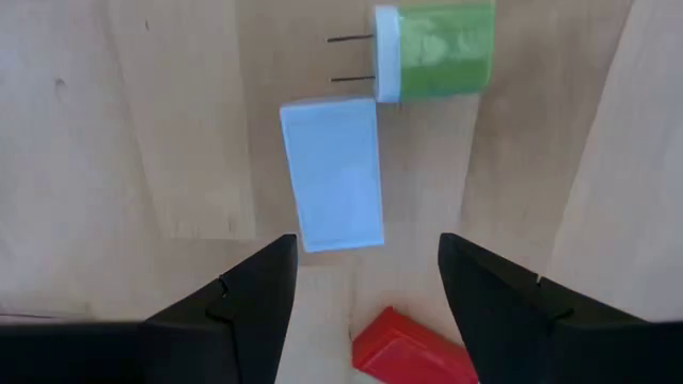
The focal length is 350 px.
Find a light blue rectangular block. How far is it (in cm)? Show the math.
Position in the image: (328, 126)
Endpoints: (292, 178), (379, 171)
Size in the image = √((379 - 292)² + (178 - 171)²) = 87 px
Actual size ≈ 3.4 cm
Distance = focal length × actual size / size in the image = 350 × 3.4 / 87 = 13.7 cm
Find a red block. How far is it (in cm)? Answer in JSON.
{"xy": [403, 355], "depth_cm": 17.8}
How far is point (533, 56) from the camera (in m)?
0.130
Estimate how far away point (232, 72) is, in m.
0.134
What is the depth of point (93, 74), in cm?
13.5
